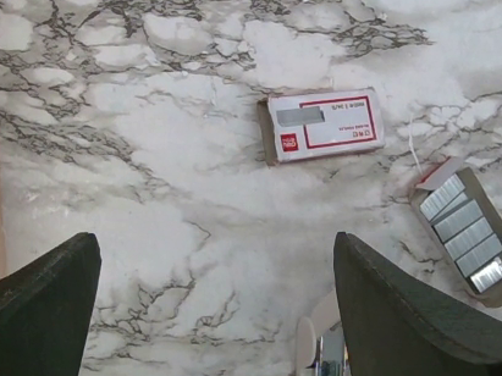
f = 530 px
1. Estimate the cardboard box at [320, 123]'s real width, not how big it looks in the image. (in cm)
approximately 3.7 centimeters
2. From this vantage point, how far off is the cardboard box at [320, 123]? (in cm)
approximately 30.3 centimeters
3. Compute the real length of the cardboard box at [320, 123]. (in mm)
approximately 70 millimeters
